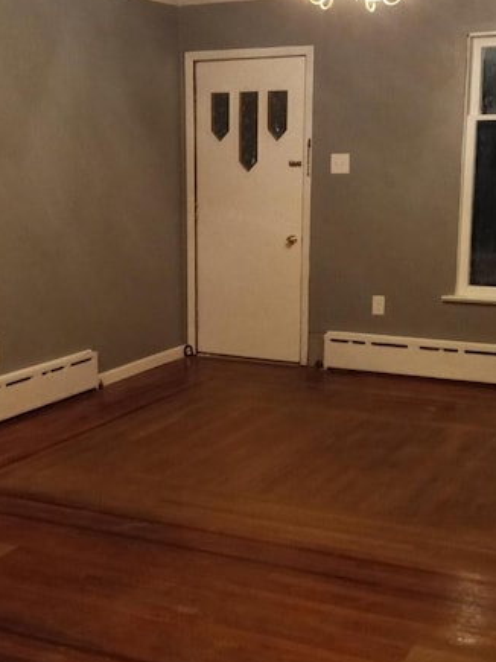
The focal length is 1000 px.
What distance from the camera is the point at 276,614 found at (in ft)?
10.5

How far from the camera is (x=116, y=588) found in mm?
3369

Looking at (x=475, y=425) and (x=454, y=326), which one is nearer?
(x=475, y=425)

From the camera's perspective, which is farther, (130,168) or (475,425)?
(130,168)

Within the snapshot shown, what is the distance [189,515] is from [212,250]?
3.27 m

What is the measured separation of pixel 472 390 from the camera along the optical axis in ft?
20.4

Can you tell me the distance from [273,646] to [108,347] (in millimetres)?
3596

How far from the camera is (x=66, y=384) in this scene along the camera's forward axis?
19.3 ft

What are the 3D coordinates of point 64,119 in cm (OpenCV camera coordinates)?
(-105, -121, 576)

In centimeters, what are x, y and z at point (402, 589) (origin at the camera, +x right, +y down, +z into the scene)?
(52, 88, 339)

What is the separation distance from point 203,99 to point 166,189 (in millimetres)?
657

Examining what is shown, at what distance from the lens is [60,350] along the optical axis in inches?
232

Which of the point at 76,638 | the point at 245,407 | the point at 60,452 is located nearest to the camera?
the point at 76,638

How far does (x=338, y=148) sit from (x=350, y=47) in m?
0.62

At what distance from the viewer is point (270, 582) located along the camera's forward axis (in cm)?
343

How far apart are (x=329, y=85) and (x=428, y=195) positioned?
952mm

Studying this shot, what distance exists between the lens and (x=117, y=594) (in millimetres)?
3322

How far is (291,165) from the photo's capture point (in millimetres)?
6702

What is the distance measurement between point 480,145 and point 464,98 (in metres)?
0.30

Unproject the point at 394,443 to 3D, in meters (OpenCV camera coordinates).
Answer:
(0.74, 0.57, 5.06)

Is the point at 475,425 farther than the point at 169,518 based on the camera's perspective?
Yes

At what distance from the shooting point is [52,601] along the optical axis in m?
3.26

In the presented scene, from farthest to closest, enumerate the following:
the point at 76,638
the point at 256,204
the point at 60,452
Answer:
1. the point at 256,204
2. the point at 60,452
3. the point at 76,638
